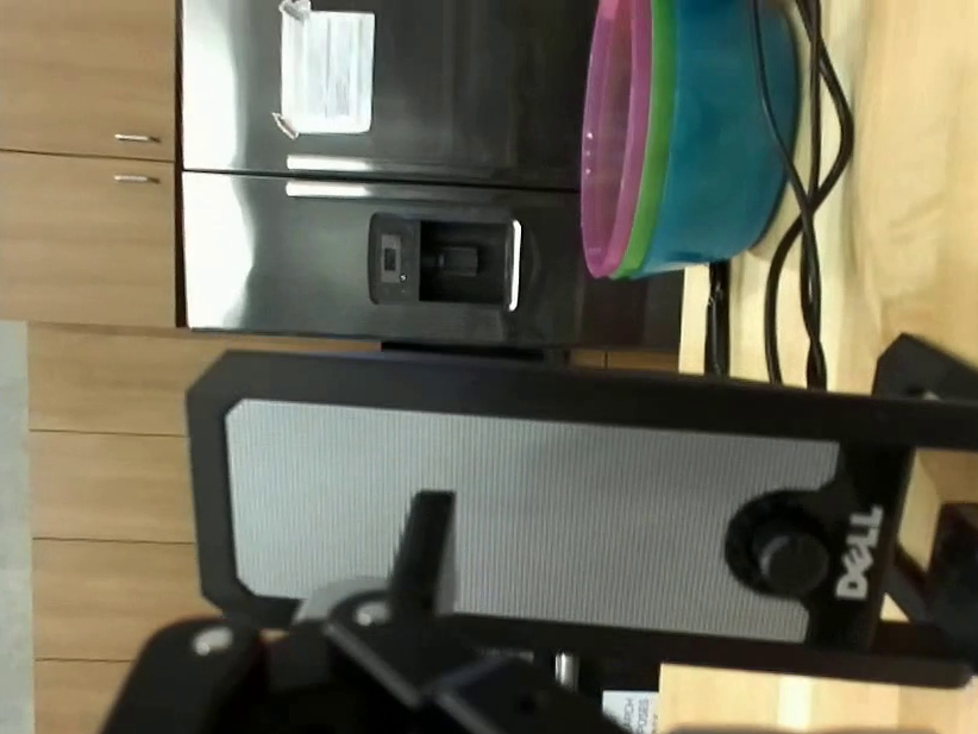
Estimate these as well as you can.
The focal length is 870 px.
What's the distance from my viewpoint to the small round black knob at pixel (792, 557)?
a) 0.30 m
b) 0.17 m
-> b
